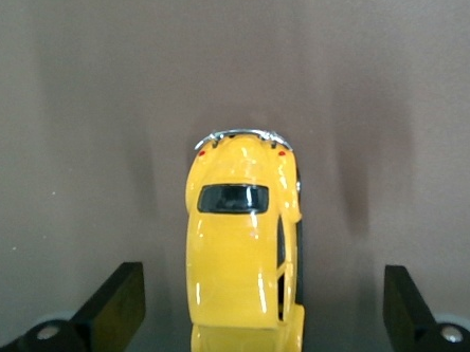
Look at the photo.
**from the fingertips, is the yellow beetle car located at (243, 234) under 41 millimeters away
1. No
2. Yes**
2

